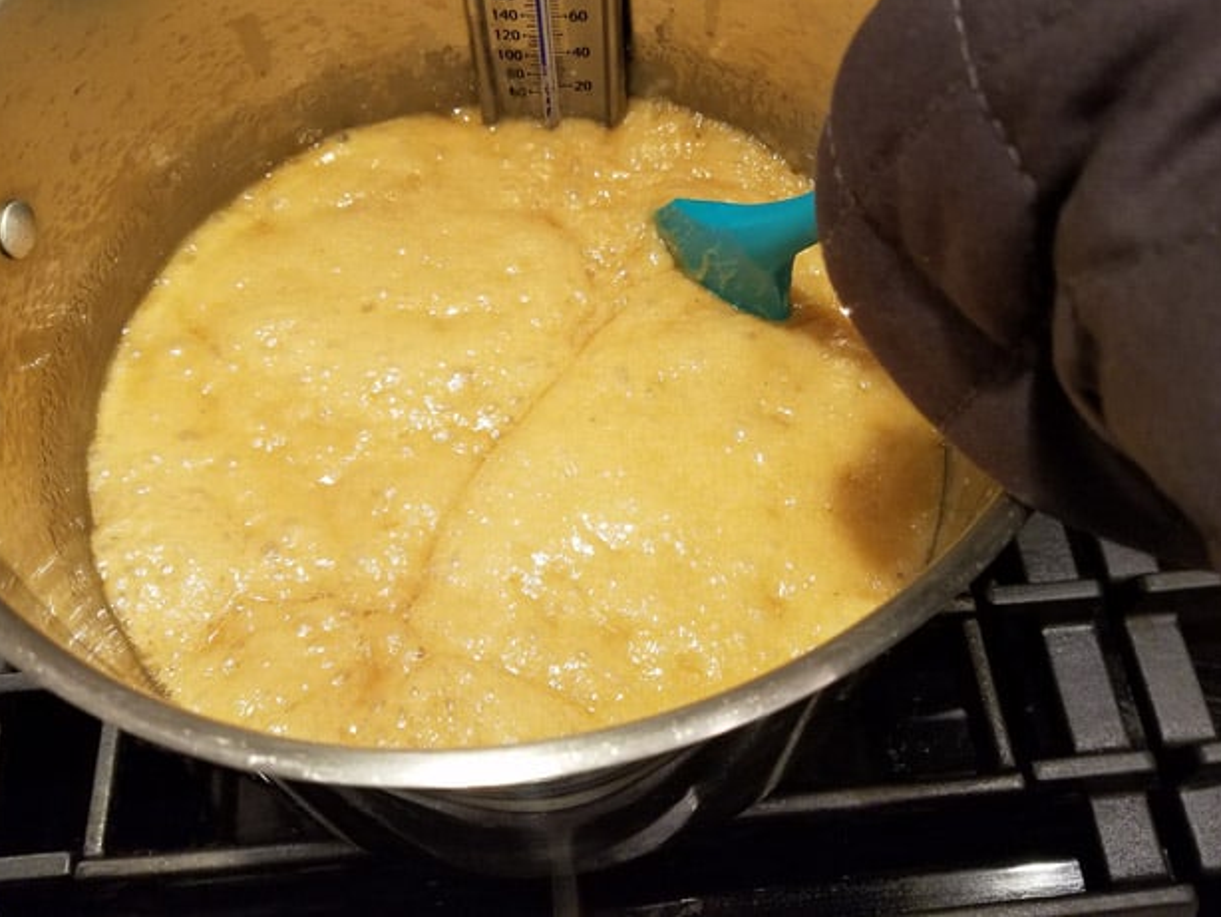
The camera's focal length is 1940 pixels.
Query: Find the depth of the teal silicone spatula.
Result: 0.542 m
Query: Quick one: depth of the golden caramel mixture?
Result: 0.539 m
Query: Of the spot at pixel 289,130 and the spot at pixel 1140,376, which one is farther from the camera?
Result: The spot at pixel 289,130
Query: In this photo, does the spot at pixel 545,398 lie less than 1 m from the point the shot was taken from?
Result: Yes
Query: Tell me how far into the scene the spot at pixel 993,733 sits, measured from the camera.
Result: 0.478 m
